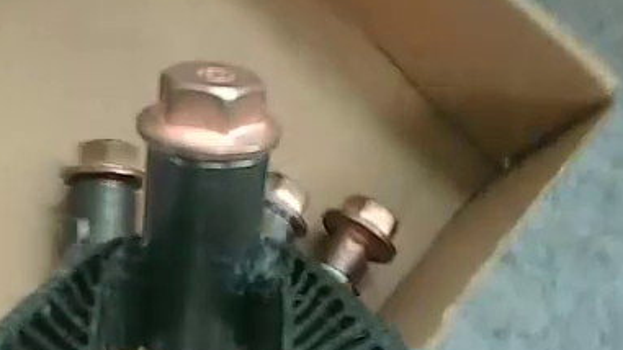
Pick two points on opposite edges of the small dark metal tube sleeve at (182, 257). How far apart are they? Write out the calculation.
Real size ≈ 1.6 cm
Endpoints: (145, 256), (252, 260)
Size in the image = √((252 - 145)² + (260 - 256)²) = 107 px
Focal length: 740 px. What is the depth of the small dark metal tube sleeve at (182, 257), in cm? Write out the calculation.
Depth = focal length · real size / size in the image = 740 · 1.6 / 107 = 11.1 cm
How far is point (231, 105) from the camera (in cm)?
10.3
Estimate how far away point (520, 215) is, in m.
0.156
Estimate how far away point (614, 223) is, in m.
0.217
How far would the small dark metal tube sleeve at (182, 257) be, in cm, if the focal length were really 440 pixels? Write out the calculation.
Depth = focal length · real size / size in the image = 440 · 1.6 / 107 = 6.6 cm
